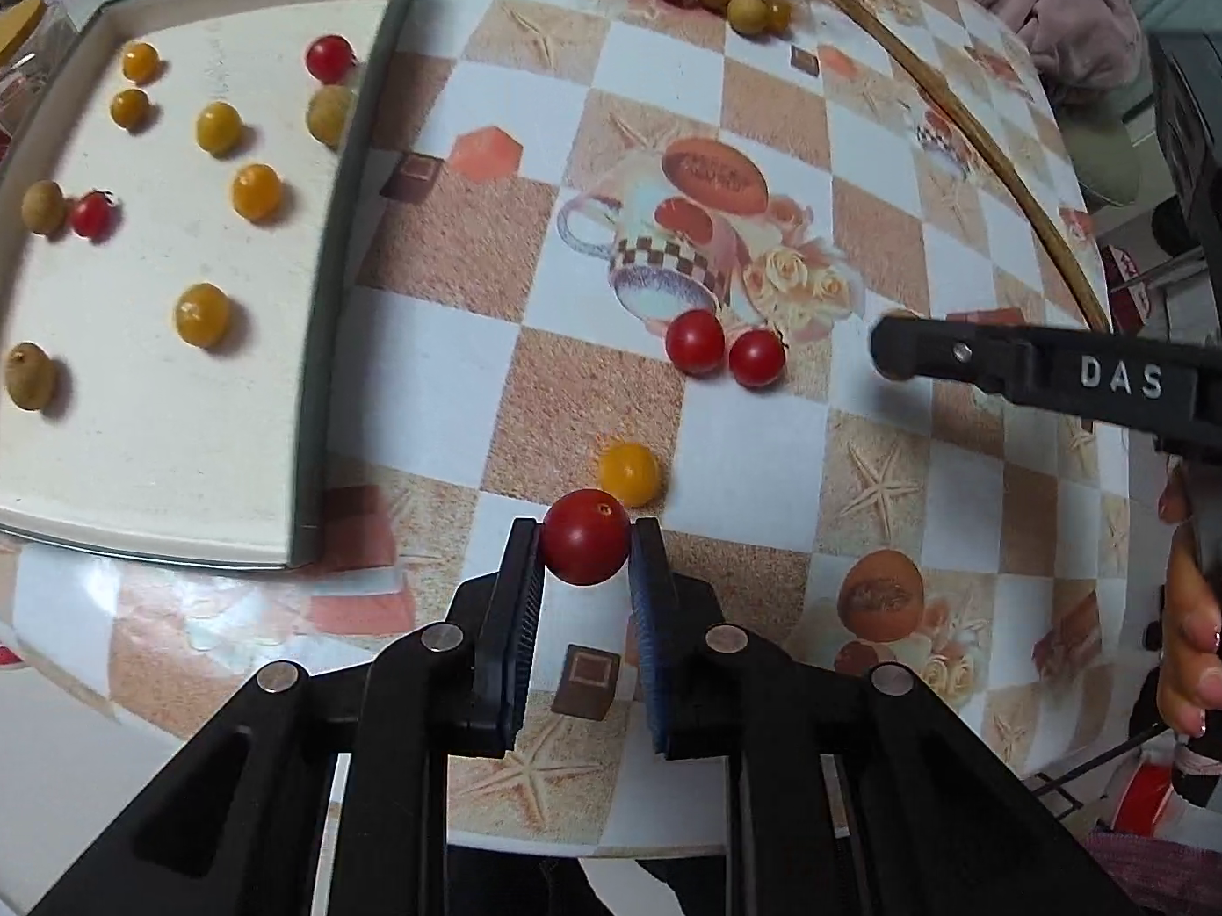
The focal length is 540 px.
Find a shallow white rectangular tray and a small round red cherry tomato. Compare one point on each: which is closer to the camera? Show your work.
Shallow white rectangular tray: at (164, 451), depth ≈ 15.7 cm
Small round red cherry tomato: at (759, 356), depth ≈ 19.7 cm
Depths: 15.7 < 19.7
Answer: shallow white rectangular tray
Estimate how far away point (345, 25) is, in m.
0.215
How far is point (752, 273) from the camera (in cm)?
22.5
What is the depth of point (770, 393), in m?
0.213
